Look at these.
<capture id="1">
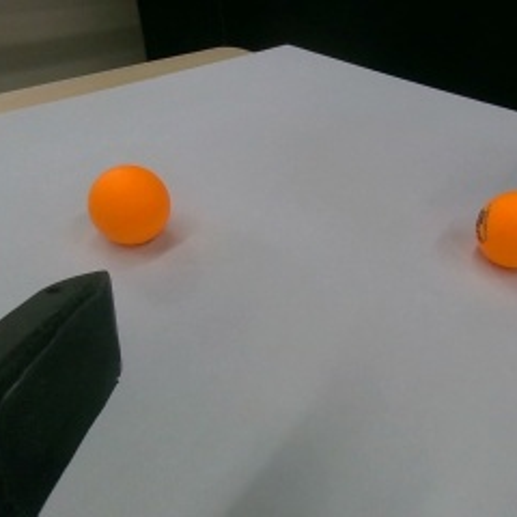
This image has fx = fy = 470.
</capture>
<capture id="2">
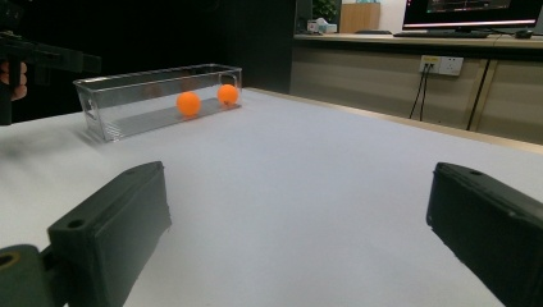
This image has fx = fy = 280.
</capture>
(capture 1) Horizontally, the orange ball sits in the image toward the left.
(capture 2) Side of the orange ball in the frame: left.
